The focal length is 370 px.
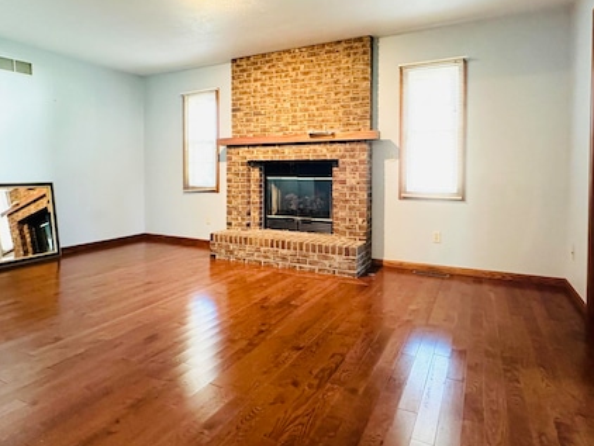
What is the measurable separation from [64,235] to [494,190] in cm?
533

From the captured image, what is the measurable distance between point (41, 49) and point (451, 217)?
5.38m

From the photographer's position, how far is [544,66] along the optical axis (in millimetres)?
3355

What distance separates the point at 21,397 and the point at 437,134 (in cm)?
391

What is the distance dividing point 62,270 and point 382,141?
390 cm

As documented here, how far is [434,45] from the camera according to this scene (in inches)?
148

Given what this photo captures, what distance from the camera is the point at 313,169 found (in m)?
4.65

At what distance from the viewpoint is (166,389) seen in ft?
6.41

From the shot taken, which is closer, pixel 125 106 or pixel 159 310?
pixel 159 310

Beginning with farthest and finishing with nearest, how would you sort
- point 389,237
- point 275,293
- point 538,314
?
point 389,237, point 275,293, point 538,314

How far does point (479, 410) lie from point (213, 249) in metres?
3.68

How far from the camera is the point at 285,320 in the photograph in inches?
111

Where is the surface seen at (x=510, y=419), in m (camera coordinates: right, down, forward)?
(0.93, 0.84, 1.68)

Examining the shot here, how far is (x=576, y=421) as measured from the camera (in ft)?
5.48

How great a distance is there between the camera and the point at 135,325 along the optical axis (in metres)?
2.73

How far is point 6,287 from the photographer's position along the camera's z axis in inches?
145

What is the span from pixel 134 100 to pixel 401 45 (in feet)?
13.9

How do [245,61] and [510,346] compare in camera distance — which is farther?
[245,61]

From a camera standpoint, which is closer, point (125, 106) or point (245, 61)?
point (245, 61)

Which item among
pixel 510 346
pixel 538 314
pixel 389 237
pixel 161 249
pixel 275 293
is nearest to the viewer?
pixel 510 346

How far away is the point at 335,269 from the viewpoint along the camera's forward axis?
4.00 meters

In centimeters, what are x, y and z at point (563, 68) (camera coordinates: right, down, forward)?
(252, -147, 329)

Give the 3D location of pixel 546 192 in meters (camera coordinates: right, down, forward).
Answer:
(2.41, -0.32, 3.49)
